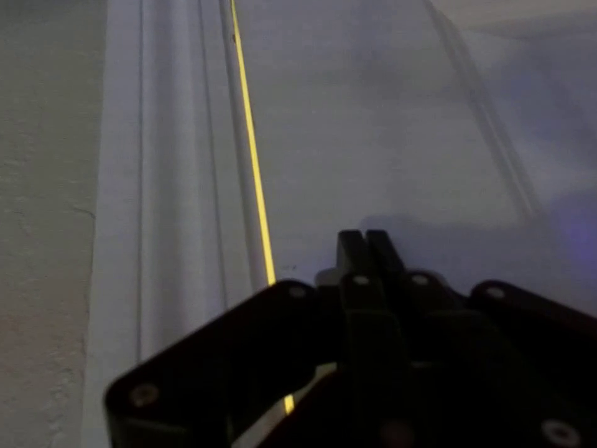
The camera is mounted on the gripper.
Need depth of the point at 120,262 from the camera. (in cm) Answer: Approximately 20.5 centimeters.
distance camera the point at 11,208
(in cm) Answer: Approximately 23.8 centimeters.
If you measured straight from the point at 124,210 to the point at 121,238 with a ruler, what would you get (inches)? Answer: Approximately 0.6 inches.
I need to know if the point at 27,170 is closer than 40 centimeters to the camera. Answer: Yes.
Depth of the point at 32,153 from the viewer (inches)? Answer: Approximately 9.9 inches.
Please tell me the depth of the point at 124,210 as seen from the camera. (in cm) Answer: Approximately 21.7 centimeters.
